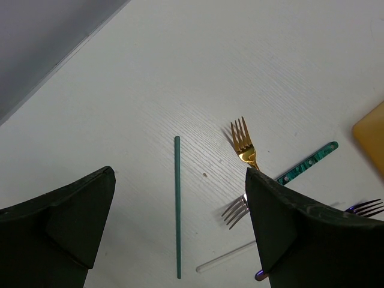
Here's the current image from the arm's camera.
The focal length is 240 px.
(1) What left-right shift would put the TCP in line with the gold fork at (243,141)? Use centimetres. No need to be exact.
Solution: right by 8 cm
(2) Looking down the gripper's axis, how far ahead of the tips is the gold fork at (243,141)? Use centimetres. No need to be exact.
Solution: 14 cm
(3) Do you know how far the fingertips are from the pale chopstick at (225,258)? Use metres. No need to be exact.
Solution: 0.22 m
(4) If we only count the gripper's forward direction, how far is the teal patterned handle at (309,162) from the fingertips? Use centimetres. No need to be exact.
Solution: 12 cm
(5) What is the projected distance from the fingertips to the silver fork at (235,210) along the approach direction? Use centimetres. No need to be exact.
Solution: 6 cm
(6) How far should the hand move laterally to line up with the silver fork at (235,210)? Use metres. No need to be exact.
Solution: right by 0.07 m
